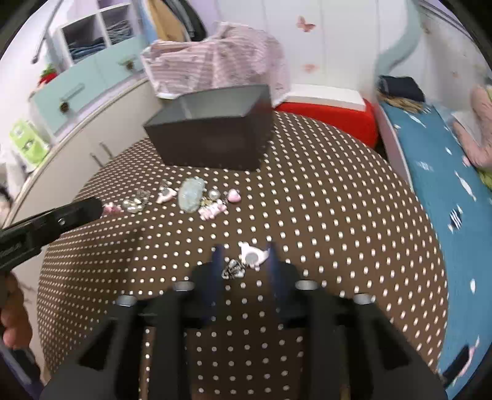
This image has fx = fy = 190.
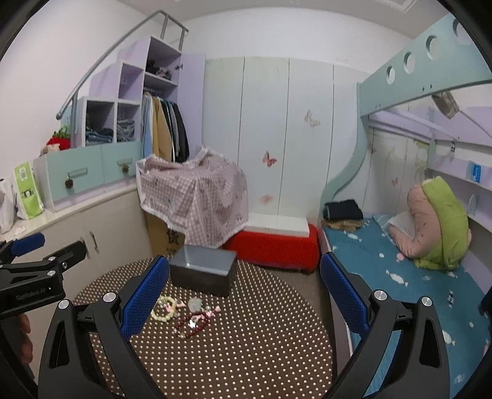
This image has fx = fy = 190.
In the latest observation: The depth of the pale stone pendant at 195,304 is 35.3 centimeters.
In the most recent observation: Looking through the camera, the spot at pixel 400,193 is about 135.1 centimeters away.
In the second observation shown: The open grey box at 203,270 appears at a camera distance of 37.4 centimeters.
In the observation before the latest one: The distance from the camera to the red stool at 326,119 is 103.6 centimeters.
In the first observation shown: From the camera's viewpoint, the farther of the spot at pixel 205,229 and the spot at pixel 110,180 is the spot at pixel 110,180.
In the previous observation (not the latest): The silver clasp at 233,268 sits 14.3 centimeters from the camera.
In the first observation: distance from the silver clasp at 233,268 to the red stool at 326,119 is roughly 120.3 centimeters
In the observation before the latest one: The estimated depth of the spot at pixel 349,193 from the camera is 16.4 centimeters.
